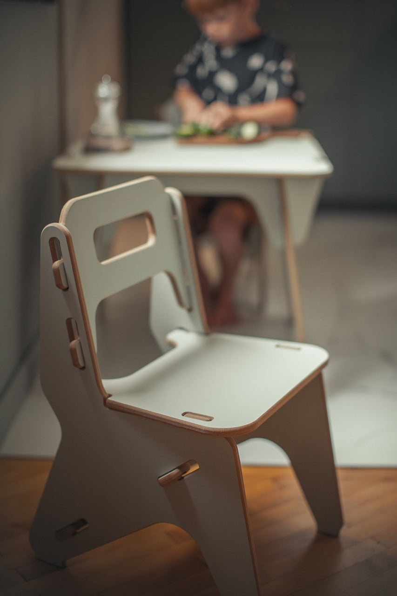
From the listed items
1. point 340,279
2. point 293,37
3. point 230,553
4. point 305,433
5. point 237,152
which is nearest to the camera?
point 230,553

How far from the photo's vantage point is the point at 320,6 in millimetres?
3703

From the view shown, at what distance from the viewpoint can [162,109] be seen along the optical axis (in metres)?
3.29

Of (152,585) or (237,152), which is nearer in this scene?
(152,585)

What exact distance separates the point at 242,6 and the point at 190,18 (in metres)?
1.59

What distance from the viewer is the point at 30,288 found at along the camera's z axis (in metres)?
1.97

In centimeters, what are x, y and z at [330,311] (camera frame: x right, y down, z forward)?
(49, 5, 258)

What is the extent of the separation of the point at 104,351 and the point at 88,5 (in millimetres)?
1501

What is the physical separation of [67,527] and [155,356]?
966 mm

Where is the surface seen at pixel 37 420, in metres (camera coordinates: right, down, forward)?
(-0.41, 0.31, 1.79)

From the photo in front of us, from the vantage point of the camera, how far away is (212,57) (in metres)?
2.45

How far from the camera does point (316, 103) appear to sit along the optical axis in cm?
387

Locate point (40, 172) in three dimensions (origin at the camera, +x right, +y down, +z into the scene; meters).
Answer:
(-0.47, -0.37, 2.08)

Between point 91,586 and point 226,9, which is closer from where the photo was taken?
point 91,586

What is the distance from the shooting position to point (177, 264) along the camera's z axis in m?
1.36

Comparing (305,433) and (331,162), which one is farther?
(331,162)

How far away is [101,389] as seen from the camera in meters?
1.13

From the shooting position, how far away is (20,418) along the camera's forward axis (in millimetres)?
1798

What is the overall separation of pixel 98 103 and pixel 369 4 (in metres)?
2.17

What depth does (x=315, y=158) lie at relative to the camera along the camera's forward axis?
2.03 m

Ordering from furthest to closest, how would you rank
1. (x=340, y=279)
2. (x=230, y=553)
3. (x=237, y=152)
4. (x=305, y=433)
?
(x=340, y=279), (x=237, y=152), (x=305, y=433), (x=230, y=553)

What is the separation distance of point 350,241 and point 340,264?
15.0 inches

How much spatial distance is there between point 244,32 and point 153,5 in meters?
1.63
